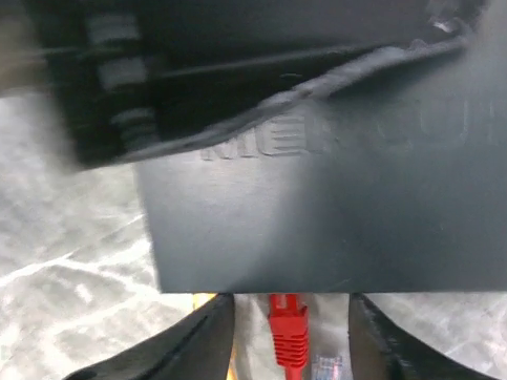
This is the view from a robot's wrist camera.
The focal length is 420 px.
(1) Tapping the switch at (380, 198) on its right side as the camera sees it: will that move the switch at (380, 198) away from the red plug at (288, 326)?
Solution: no
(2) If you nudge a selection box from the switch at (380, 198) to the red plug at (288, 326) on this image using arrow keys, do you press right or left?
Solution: left
